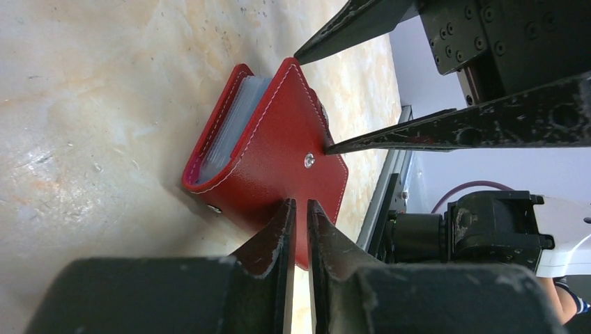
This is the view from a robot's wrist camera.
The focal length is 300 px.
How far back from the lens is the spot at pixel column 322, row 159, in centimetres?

It's about 17.2 cm away.

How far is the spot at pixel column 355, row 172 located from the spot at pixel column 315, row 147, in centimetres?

About 15.0 cm, straight-line.

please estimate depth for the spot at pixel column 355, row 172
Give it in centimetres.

Looks like 30.5 cm.

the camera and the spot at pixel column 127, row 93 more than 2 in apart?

yes

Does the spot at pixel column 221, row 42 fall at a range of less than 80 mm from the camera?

no

